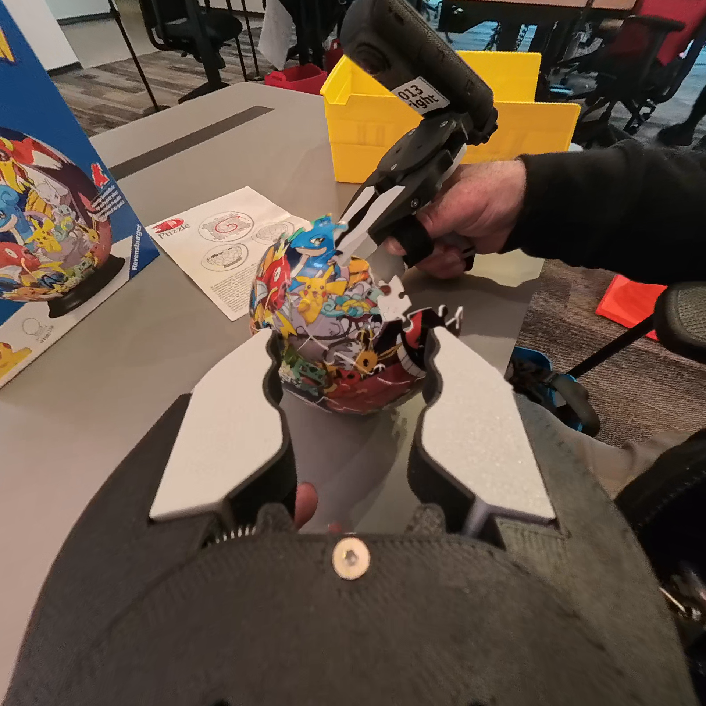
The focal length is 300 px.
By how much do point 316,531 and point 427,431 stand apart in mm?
141

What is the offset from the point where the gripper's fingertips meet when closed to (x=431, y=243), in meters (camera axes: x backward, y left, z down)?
(-0.085, -0.060, -0.074)

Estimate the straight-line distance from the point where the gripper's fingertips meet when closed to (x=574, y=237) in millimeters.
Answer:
233

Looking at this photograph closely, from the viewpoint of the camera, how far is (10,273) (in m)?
0.221

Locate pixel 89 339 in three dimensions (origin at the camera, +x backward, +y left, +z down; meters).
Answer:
(-0.264, 0.235, -0.012)

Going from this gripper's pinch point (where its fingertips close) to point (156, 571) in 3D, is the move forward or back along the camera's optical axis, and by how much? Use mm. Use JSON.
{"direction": "back", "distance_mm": 92}

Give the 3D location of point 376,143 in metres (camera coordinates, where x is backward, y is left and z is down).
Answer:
(-0.370, -0.029, -0.262)

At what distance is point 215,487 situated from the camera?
0.064 m

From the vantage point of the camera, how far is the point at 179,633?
0.041 meters

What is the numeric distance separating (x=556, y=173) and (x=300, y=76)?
9.917 feet

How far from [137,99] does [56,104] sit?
3810mm

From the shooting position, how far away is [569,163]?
0.754 ft

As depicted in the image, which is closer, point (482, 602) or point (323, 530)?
point (482, 602)

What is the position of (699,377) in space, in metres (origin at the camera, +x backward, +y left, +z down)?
(-1.040, -1.217, 0.085)

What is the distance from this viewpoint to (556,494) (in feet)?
0.204

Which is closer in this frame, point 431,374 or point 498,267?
point 431,374

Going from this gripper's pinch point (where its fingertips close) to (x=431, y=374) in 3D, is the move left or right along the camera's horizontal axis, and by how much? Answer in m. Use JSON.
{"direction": "right", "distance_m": 0.026}

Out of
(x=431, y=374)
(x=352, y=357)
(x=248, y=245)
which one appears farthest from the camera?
(x=248, y=245)

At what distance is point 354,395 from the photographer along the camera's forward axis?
0.145m

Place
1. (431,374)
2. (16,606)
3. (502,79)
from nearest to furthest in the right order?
(431,374)
(16,606)
(502,79)

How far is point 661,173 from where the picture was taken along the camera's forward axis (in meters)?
0.222

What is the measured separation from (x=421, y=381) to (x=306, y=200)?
1.137 feet

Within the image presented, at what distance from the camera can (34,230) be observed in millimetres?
227

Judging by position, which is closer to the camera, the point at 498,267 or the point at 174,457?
the point at 174,457

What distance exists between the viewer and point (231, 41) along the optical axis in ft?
12.059

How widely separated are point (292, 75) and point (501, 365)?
3.092 m

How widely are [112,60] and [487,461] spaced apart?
580.6 cm
